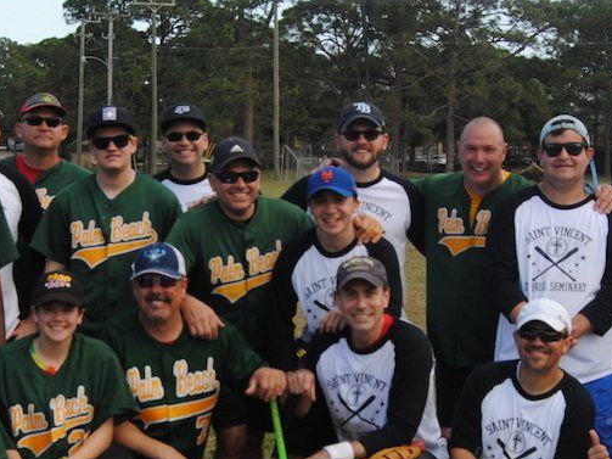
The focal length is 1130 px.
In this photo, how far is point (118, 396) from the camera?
5.40 m

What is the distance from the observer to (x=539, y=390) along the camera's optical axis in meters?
5.02

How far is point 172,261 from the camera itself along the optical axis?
544cm

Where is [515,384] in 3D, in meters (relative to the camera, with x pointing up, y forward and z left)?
(-0.70, 5.10, -0.95)

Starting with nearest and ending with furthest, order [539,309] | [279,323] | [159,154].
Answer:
[539,309] → [279,323] → [159,154]

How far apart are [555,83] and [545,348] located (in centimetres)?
6603

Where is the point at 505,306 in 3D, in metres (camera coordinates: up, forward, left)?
(-0.37, 5.45, -0.96)

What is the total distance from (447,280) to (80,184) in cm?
202

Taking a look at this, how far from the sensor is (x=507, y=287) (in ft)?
17.9

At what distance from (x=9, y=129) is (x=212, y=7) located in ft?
45.0

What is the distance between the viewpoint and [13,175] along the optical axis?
21.3 feet

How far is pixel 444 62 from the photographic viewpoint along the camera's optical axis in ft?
212

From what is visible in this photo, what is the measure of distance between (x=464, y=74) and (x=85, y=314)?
59769 mm

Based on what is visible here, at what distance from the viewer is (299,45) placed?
65.3 metres

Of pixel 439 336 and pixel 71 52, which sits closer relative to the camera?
pixel 439 336

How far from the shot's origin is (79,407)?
5.30 metres

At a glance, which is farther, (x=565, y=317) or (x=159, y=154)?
(x=159, y=154)

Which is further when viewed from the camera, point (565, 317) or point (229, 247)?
point (229, 247)

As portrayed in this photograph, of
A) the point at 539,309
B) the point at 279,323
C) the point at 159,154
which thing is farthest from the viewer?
the point at 159,154

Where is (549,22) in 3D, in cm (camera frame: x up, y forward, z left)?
(1193, 6712, -1411)

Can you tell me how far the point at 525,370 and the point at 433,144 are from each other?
71.5 m

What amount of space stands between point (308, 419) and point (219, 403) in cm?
49

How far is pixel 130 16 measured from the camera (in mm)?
68793
